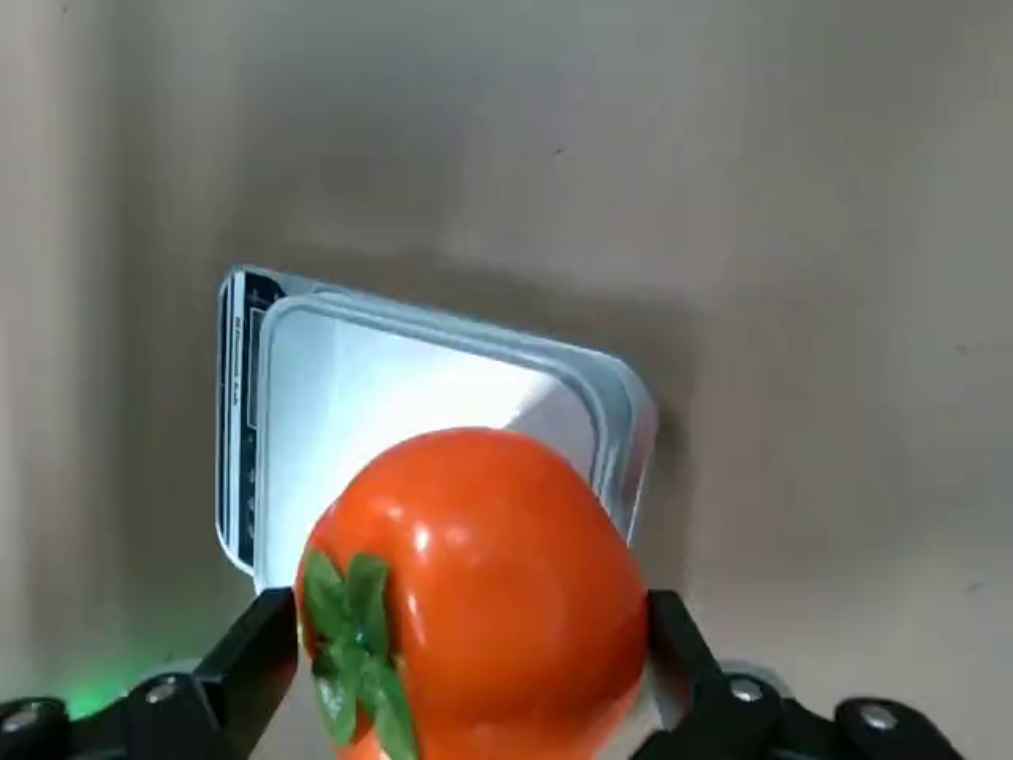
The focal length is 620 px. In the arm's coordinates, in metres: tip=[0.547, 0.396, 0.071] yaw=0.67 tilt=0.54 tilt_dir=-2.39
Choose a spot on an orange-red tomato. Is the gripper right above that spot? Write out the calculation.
Orange-red tomato: at (518, 597)
Spot straight below the gripper: (475, 597)
Error right in the image ≈ 0.026 m
Error up in the image ≈ 0.017 m
Image right, in the arm's axes = (cos(yaw), sin(yaw)) = (cos(0.67), sin(0.67)) = (0.784, 0.621)
Image up, in the arm's axes = (-sin(yaw), cos(yaw)) = (-0.621, 0.784)
Move = error right × image right + error up × image up = 0.026 × (0.784, 0.621) + 0.017 × (-0.621, 0.784) = (0.010, 0.029) m
Goal = tip + move = (0.547, 0.396) + (0.010, 0.029) = (0.557, 0.425) m
Distance to move = √(0.010² + 0.029²) = 0.031 m
Lined up (within 0.02 m)? 0.031 ≥ 0.02, so no
